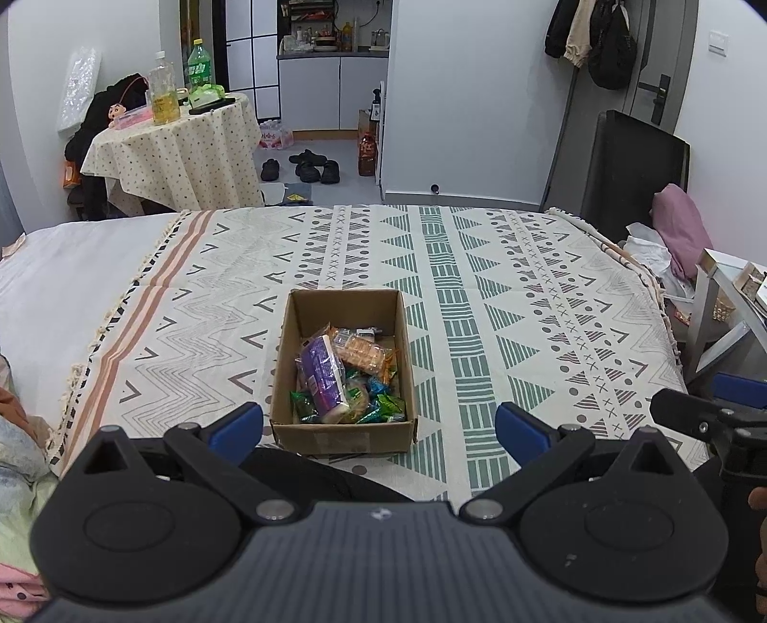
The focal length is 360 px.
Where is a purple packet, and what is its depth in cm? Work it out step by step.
Position in the image: (323, 371)
Opposite edges: (307, 385), (343, 375)
Size in the image = sqrt((343 - 307)**2 + (385 - 375)**2) = 37 px
True size ~ 4.6 cm
Distance = focal length * true size / size in the image = 360 * 4.6 / 37 = 44.8 cm
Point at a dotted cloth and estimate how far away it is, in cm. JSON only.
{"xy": [190, 163], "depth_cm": 83.7}
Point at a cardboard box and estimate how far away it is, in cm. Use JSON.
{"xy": [310, 310], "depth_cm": 48.7}
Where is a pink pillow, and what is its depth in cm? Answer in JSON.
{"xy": [677, 221], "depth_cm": 70.0}
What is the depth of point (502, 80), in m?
1.347
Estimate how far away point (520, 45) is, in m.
1.203
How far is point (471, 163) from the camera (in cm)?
168.2
